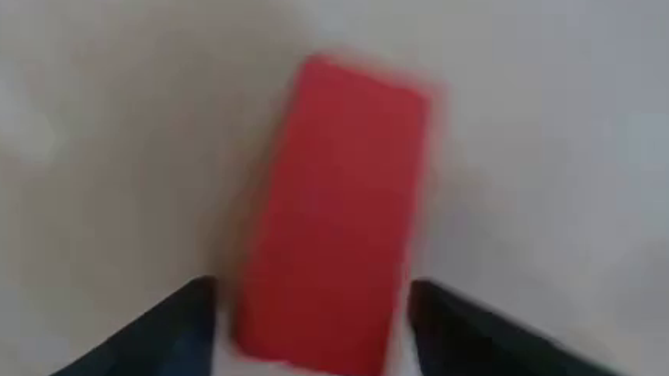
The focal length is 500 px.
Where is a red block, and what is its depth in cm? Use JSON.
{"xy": [325, 271], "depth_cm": 9.3}
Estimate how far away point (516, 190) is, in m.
0.110
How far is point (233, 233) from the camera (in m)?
0.107
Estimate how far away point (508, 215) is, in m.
0.111
